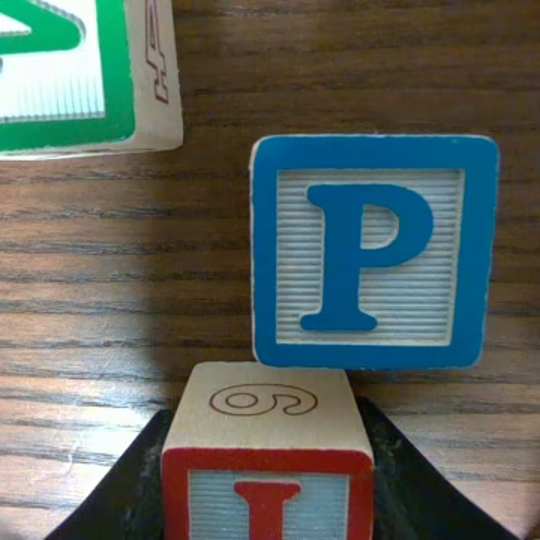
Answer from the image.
> What's the blue-framed block near column 420, row 284's width?
30 mm
